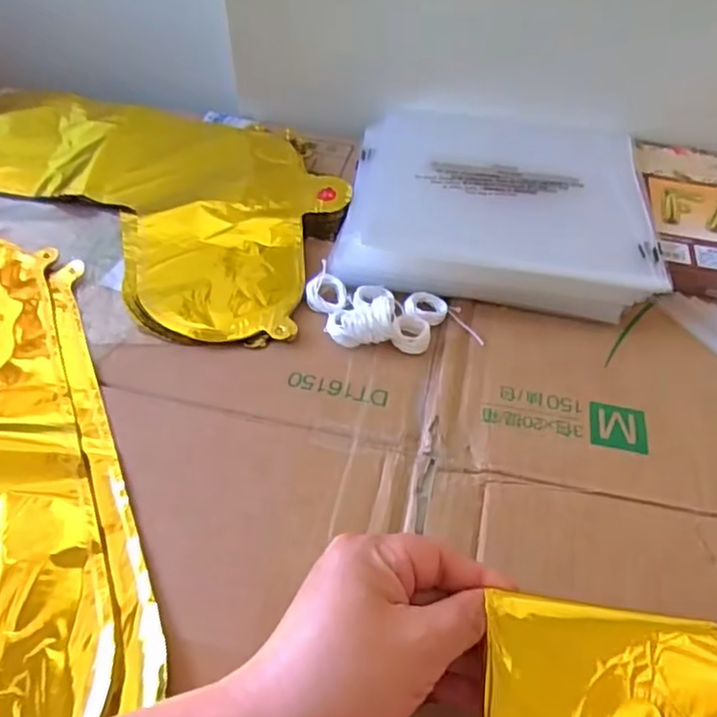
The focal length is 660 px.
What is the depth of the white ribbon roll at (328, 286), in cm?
45.3
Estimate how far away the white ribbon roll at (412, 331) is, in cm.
43.6
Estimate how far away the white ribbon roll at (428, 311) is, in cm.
45.1
